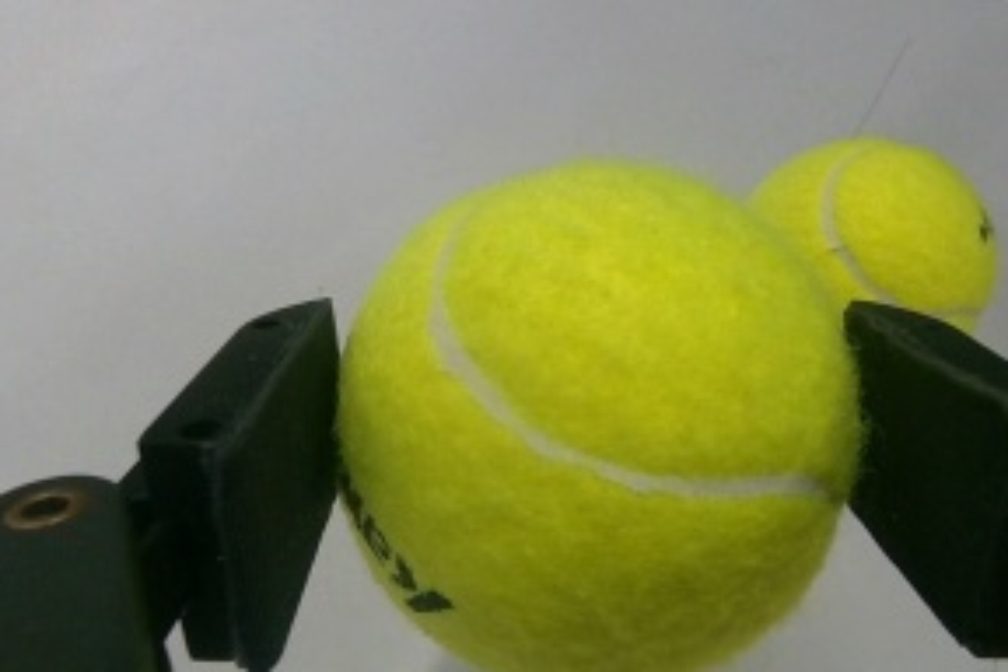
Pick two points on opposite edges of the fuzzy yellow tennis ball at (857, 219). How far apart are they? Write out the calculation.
True span ≈ 5.8 cm
Edges: (754, 197), (996, 250)
Span in the image = √((996 - 754)² + (250 - 197)²) = 248 px
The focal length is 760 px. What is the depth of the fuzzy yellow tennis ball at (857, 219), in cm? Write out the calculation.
Distance = focal length · true span / span in the image = 760 · 5.8 / 248 = 17.8 cm
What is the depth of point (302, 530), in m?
0.088
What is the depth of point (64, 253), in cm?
21.5
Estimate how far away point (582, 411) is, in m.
0.063
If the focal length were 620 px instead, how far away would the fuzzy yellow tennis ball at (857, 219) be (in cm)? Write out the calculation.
Distance = focal length · true span / span in the image = 620 · 5.8 / 248 = 14.5 cm
